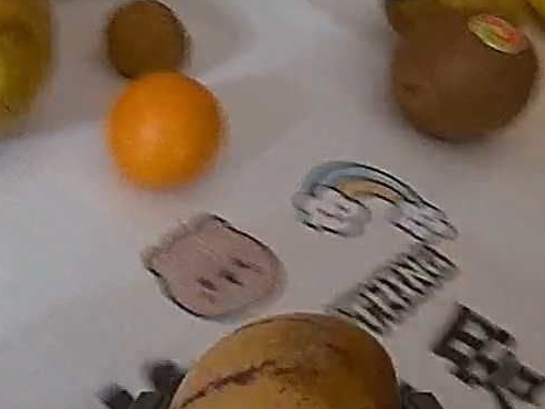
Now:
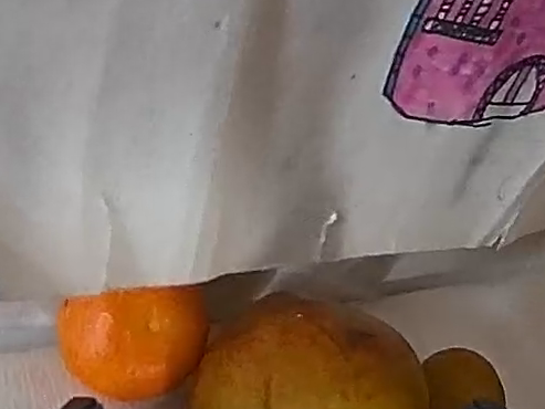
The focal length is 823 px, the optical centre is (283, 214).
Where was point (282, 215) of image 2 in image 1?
out of view
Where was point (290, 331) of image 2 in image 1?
out of view
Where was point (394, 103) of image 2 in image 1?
out of view
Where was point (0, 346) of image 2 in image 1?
out of view
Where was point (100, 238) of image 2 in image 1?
out of view
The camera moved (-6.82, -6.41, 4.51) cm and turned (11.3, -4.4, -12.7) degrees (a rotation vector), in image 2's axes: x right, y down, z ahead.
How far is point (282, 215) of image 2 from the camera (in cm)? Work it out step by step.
Match in image 1: out of view, so can't triangulate
Depth by eye ≈ 17.9 cm
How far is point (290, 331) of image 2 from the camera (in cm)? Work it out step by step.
Match in image 1: out of view, so can't triangulate
Depth by eye ≈ 16.2 cm
